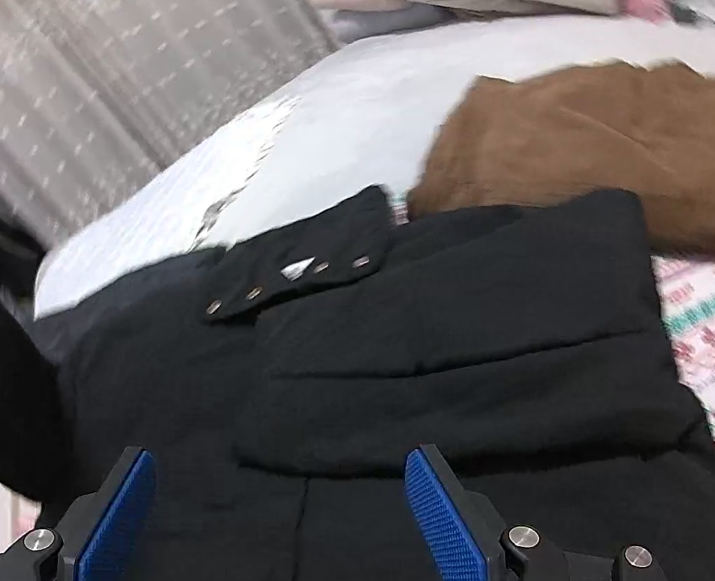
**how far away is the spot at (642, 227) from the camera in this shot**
10.2 inches or so.

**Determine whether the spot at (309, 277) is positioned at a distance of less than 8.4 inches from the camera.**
No

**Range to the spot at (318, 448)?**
Roughly 12.0 inches.

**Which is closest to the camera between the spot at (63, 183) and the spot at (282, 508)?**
The spot at (282, 508), I think.

